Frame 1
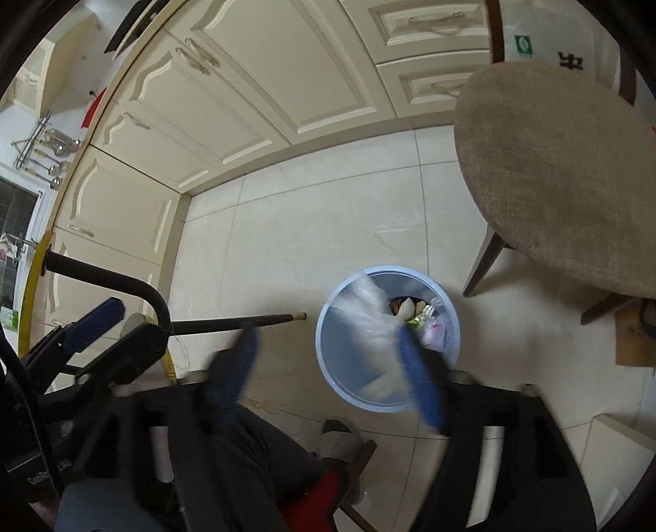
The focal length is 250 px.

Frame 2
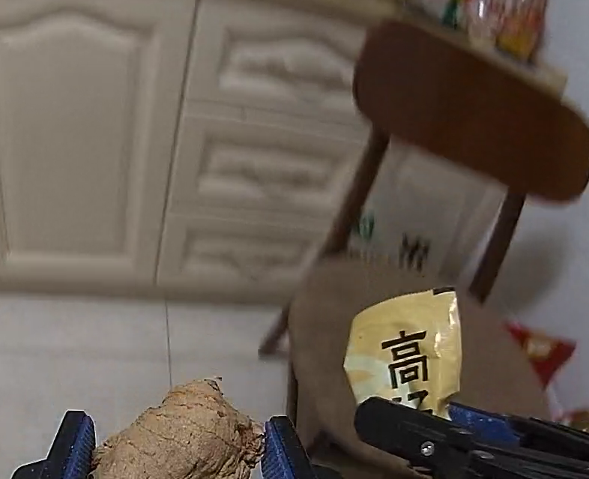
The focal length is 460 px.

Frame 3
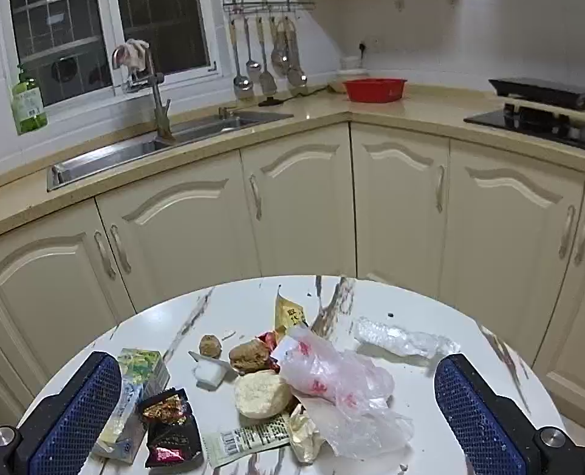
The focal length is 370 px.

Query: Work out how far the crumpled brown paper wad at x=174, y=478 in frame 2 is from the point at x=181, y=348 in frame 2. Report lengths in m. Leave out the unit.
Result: 1.019
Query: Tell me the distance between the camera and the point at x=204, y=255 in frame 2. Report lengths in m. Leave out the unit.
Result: 1.103
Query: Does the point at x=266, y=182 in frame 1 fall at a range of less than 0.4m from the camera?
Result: Nope.
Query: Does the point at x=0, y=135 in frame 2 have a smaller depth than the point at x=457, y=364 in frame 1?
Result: Nope.
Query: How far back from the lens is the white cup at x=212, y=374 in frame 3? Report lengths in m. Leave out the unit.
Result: 0.363
